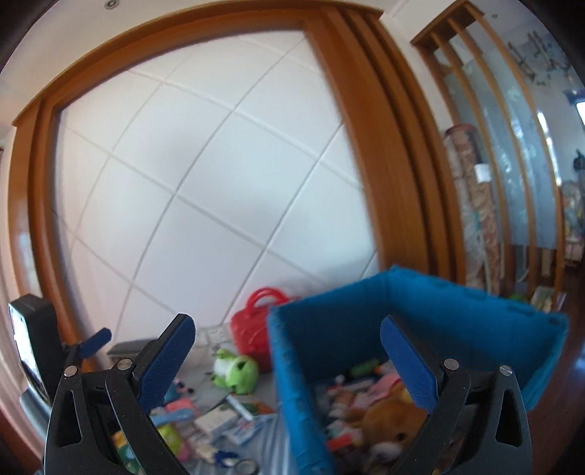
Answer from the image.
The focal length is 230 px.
From the lens, the point at (251, 425) is about 467 millimetres away.
Of the point at (225, 428) and the point at (143, 103), the one farther from the camera is the point at (143, 103).
Comparing how far the point at (304, 319) and the point at (271, 58) are from the camera, the nearer is the point at (304, 319).
Measured from the camera, the point at (409, 209) is 786 millimetres away.
From the lens, the point at (238, 424) is about 472 millimetres away.
In the real scene, the point at (225, 428) and the point at (251, 425) are separated by 72 millimetres, point to point.
The direct distance between the point at (271, 58) and the point at (409, 209) works out to 931 millimetres.
The distance separating the point at (304, 319) and the point at (238, 424) is roughly 367 millimetres.
